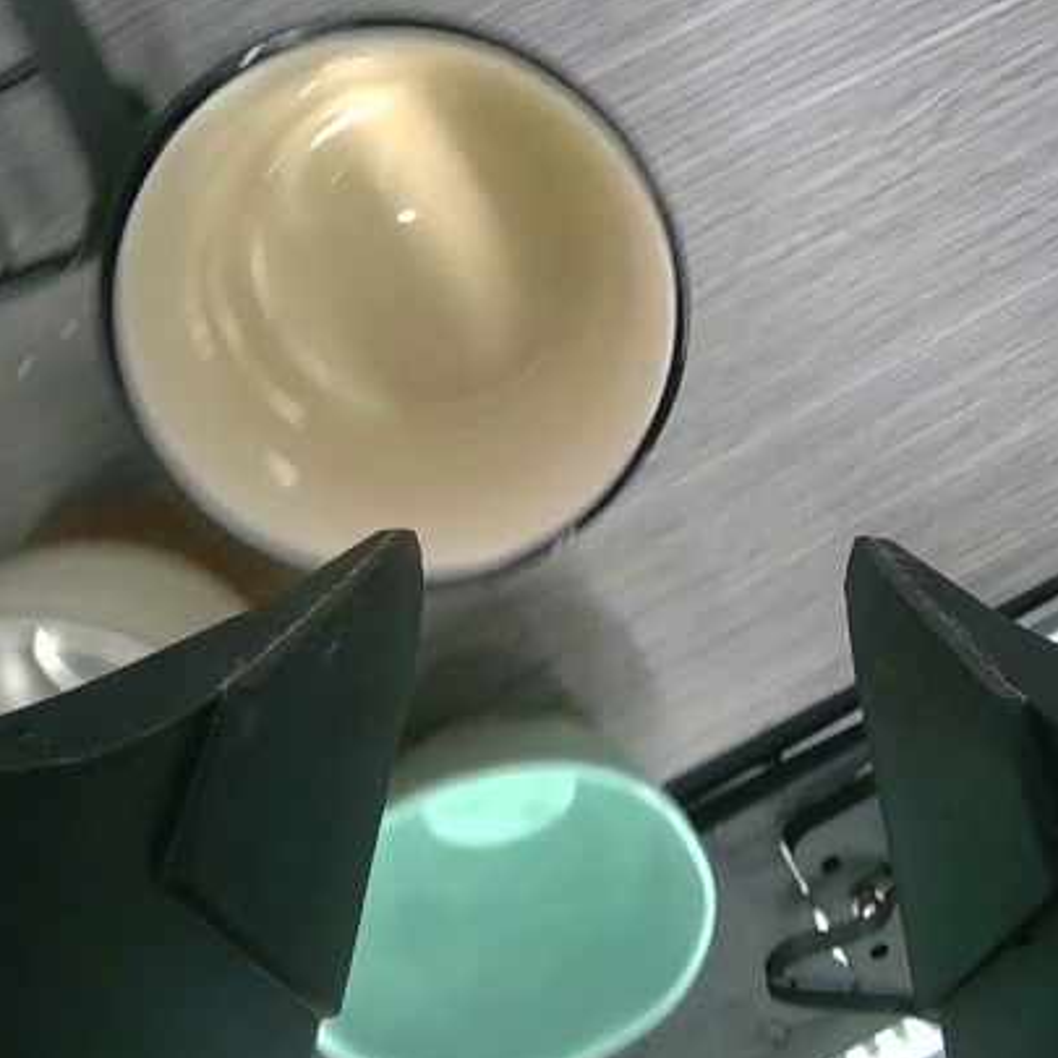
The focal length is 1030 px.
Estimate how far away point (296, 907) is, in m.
0.097
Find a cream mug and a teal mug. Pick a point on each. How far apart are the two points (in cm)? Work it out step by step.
Cream mug: at (398, 288), depth: about 23.7 cm
Teal mug: at (518, 918), depth: about 26.5 cm
Difference across the image: about 16.1 cm
Depth difference = 26.5 - 23.7 = 2.8 cm
Straight-line distance = sqrt(difference across the image^2 + depth difference^2) = sqrt(16.1^2 + 2.8^2) = 16.3 cm
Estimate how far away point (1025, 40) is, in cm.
24.7
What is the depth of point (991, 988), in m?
0.088
